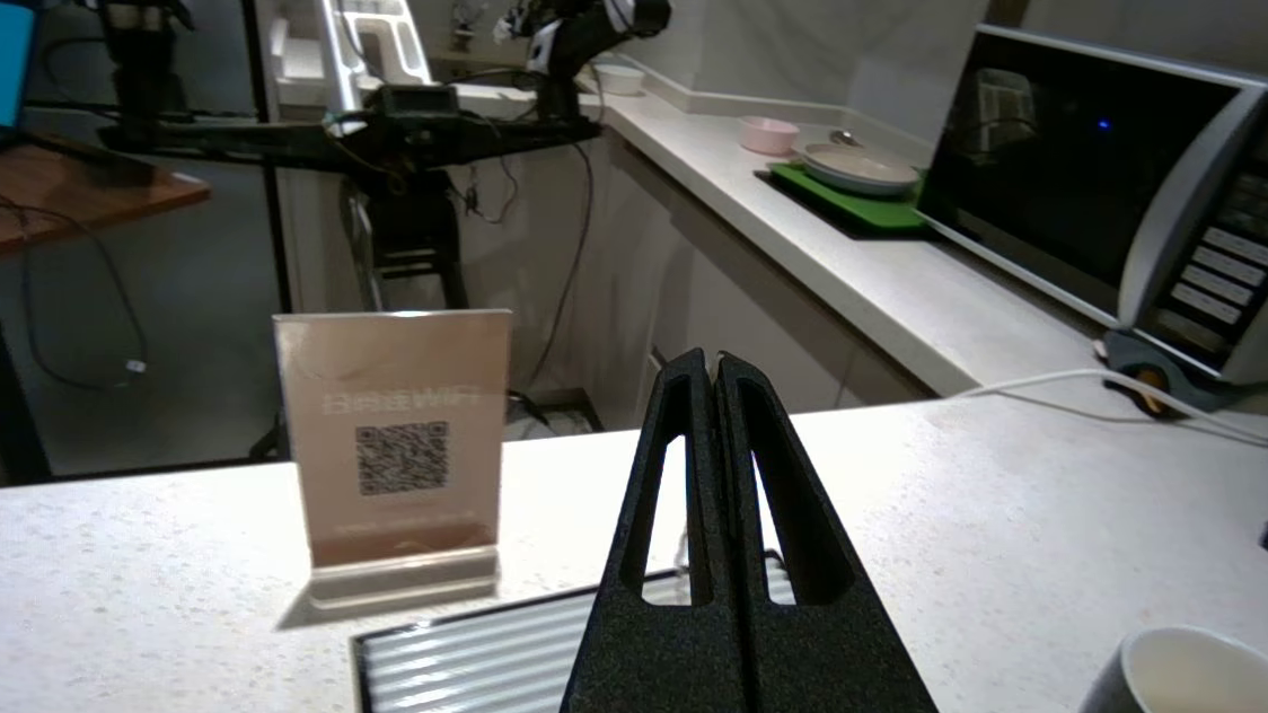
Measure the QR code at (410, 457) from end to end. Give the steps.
Physical size ≈ 4.3 cm
Edge pixels: (358, 461), (447, 455)
Apparent size = √((447 − 358)² + (461 − 455)²) = 89 px
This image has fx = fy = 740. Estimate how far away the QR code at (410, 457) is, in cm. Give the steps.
Depth = focal length × physical size / apparent size = 740 × 4.3 / 89 = 35.8 cm
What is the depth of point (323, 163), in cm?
121.6
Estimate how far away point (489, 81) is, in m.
1.437
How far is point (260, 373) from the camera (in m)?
1.736
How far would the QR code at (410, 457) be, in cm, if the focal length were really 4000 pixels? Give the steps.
Depth = focal length × physical size / apparent size = 4000 × 4.3 / 89 = 193.3 cm
